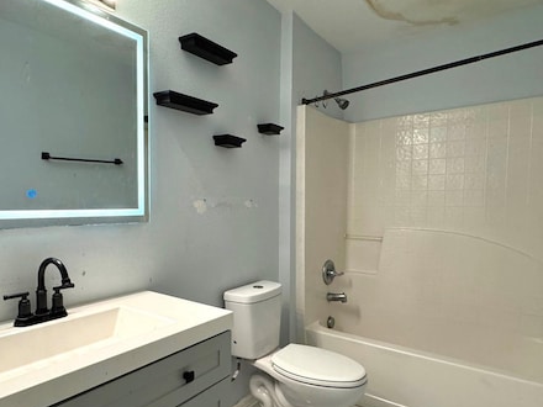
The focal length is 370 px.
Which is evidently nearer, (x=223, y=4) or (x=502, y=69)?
(x=223, y=4)

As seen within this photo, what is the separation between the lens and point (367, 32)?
2701mm

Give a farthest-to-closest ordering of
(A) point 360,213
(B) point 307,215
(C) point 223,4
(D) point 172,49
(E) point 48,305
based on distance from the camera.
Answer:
1. (A) point 360,213
2. (B) point 307,215
3. (C) point 223,4
4. (D) point 172,49
5. (E) point 48,305

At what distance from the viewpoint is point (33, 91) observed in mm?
1169

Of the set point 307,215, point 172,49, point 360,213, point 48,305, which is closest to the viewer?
point 48,305

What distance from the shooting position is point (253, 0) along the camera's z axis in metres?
2.12

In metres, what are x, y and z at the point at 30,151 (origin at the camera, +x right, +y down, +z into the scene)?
(-0.80, -0.17, 1.15)

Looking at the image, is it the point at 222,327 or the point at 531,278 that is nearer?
the point at 222,327

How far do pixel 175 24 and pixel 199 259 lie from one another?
107cm

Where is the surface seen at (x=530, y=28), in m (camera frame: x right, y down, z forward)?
(1.58, -1.07, 2.51)

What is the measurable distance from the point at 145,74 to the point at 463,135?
2117mm

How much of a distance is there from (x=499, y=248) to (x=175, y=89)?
220cm

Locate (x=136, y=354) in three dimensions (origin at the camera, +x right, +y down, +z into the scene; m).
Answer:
(-0.35, 0.39, 0.88)

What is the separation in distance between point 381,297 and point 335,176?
3.15 ft

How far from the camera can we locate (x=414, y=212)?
9.01 feet

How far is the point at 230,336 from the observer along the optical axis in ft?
4.06

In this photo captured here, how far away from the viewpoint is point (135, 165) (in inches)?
57.0

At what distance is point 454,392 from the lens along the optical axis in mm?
1914

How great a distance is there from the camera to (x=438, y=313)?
258 cm

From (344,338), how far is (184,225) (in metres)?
1.25

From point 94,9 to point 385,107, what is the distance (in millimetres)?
2218

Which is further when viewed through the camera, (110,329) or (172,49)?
(172,49)

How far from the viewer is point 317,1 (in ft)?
7.39
